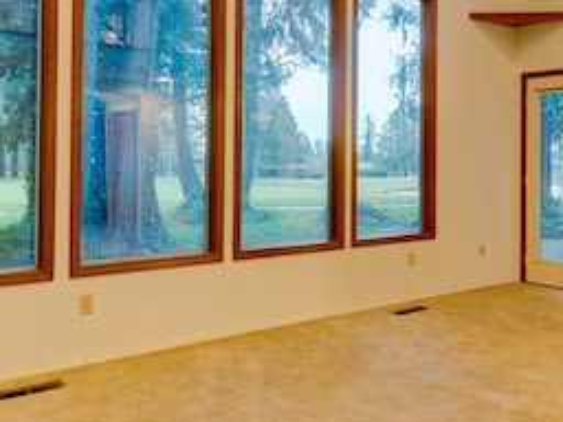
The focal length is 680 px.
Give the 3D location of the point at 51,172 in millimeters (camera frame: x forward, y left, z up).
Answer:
(3848, 1229, 223)

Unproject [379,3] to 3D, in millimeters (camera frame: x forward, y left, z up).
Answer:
(5347, -799, 1688)

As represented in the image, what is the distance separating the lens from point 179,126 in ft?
14.3

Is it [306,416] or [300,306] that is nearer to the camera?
[306,416]

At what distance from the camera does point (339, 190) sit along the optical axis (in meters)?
5.11

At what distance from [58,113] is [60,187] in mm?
409

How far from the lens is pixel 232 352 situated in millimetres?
4211

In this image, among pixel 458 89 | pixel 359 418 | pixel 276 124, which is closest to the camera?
pixel 359 418

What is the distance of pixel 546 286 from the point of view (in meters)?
5.96

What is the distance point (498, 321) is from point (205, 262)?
2098mm

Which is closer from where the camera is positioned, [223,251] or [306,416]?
[306,416]

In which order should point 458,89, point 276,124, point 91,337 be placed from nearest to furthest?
point 91,337
point 276,124
point 458,89

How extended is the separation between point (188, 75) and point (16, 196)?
1247mm

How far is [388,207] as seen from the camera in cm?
549

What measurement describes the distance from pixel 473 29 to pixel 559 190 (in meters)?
1.63

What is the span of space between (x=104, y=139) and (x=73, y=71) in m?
0.44

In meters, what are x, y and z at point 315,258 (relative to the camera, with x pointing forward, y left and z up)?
(4.99, -0.26, -0.33)

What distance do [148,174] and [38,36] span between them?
1.01 meters

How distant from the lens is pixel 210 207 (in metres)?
4.49

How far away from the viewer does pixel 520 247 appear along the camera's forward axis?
6.22 m

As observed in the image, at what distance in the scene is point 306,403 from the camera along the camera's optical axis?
11.1 feet

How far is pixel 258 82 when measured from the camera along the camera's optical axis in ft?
15.5

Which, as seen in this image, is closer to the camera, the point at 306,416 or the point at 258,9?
the point at 306,416
